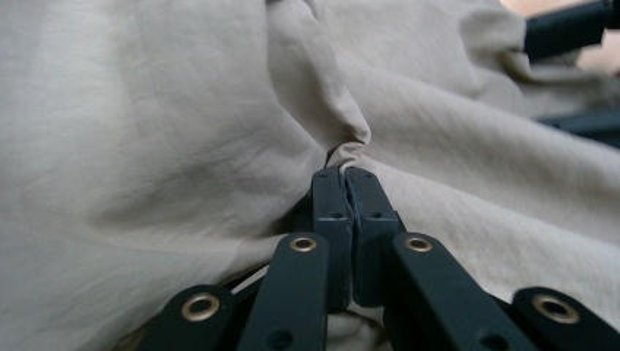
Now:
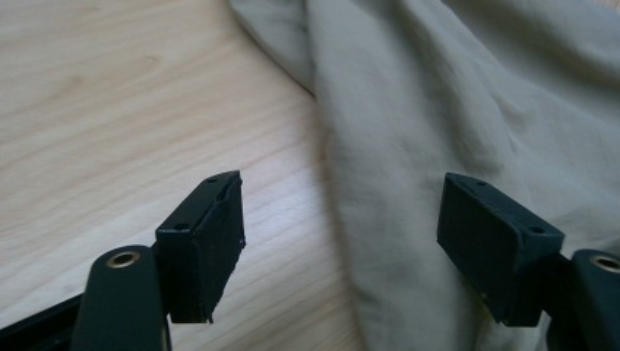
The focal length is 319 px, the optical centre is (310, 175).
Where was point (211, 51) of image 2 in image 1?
out of view
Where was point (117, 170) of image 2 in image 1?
out of view
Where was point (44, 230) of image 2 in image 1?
out of view
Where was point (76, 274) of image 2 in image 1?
out of view
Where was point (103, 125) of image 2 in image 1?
out of view
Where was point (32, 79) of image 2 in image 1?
out of view
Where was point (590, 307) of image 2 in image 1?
on the gripper
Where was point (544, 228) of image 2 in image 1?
on the gripper
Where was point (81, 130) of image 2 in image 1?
out of view
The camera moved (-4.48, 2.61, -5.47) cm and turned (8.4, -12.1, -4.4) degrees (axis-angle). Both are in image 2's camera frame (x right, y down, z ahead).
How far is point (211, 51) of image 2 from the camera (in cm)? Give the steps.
Match in image 1: out of view, so can't triangulate
Depth by eye ~ 19.7 cm
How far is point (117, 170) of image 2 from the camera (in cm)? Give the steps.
Match in image 1: out of view, so can't triangulate
Depth by eye ~ 14.9 cm
